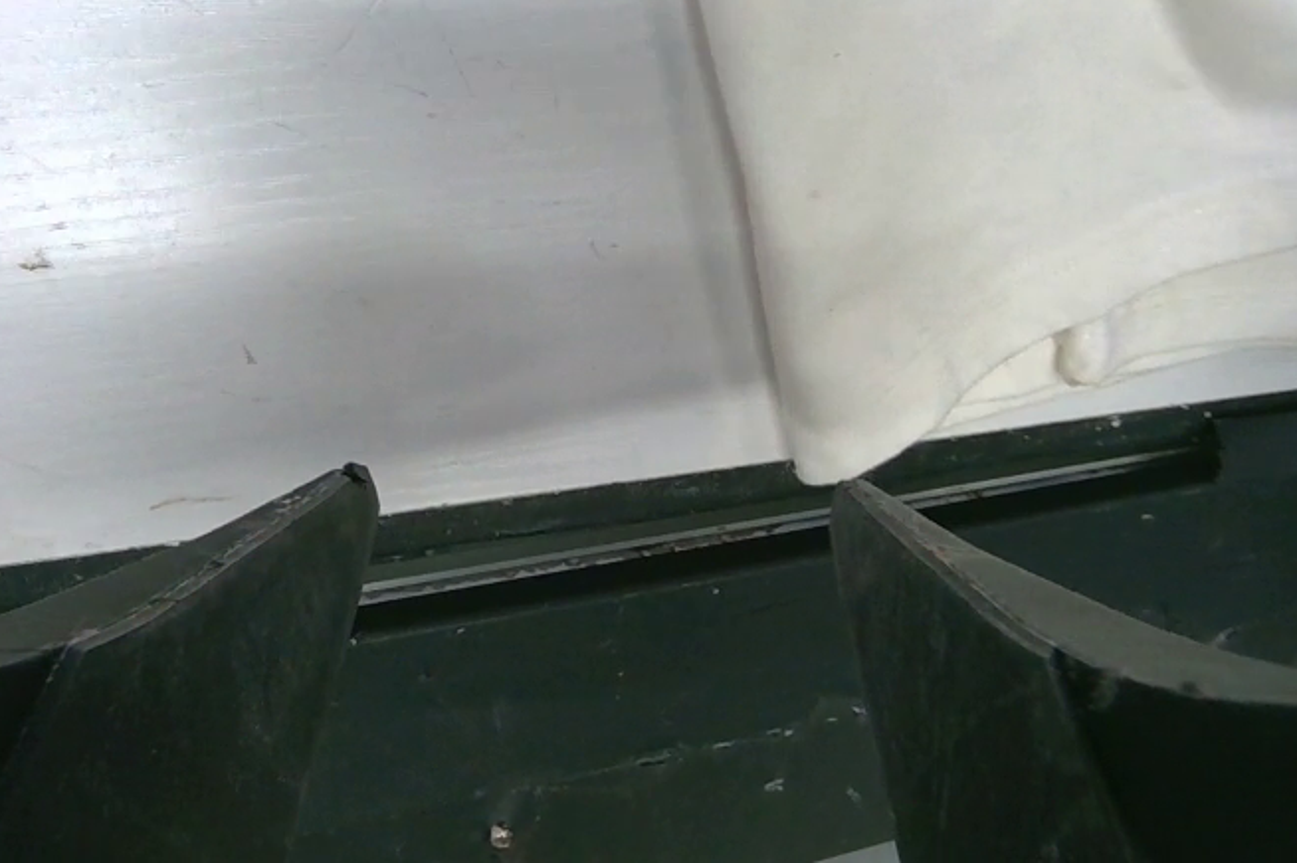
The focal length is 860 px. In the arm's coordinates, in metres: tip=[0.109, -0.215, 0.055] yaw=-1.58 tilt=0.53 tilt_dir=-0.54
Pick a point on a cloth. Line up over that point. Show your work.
Cloth: at (1096, 135)
Where the gripper would land: (544, 385)
Offset right in the image ≈ 0.135 m
Offset up in the image ≈ 0.049 m
Image right, in the arm's axes = (cos(yaw), sin(yaw)) = (cos(-1.58), sin(-1.58)) = (-0.009, -1.000)
Image up, in the arm's axes = (-sin(yaw), cos(yaw)) = (1.000, -0.009)
Move = offset right * image right + offset up * image up = 0.135 * (-0.009, -1.000) + 0.049 * (1.000, -0.009) = (0.048, -0.135) m
New position = tip + move = (0.109, -0.215) + (0.048, -0.135) = (0.157, -0.350) m
Length of the move = sqrt(0.048^2 + (-0.135)^2) = 0.143 m
Lined up before the move (within 0.02 m)? 0.143 >= 0.02, so no
